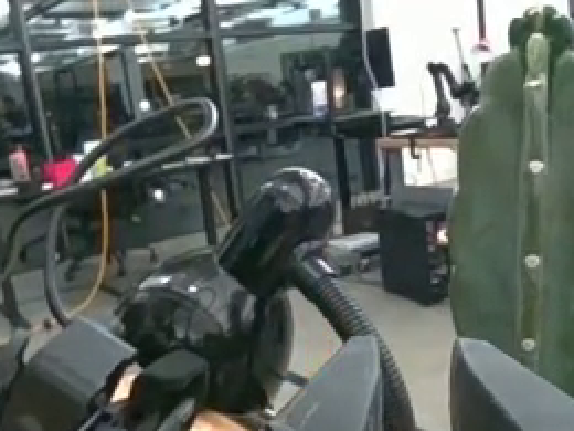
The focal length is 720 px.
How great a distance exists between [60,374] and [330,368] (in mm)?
260

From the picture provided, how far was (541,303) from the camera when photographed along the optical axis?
259mm

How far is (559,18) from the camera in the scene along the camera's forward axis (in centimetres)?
26.5

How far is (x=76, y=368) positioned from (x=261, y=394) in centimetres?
18.2

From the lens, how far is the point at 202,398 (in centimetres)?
44.5

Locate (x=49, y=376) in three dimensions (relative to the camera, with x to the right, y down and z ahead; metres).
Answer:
(-0.104, 0.071, 0.324)

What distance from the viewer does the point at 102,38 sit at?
15.717ft

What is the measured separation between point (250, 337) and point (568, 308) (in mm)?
250

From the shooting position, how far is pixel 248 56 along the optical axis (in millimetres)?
5082

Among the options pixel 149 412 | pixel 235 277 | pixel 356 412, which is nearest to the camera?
pixel 356 412

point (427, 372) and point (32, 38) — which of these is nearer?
point (427, 372)

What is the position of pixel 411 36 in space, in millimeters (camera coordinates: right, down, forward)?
(815, -1153, 4661)

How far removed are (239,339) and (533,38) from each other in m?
0.28

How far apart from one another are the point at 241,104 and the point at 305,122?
456 mm

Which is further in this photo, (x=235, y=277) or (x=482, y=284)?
(x=235, y=277)

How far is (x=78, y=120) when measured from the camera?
4791 millimetres

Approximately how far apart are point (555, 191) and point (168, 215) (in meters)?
4.55

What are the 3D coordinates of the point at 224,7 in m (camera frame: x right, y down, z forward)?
(-0.411, -1.400, 5.017)

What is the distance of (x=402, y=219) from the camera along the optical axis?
3.75 meters

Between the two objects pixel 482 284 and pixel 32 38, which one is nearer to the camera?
pixel 482 284

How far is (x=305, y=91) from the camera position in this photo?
519.3 centimetres

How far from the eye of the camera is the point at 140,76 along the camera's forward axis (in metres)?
4.86

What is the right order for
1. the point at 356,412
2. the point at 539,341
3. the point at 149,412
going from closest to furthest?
the point at 356,412 < the point at 539,341 < the point at 149,412
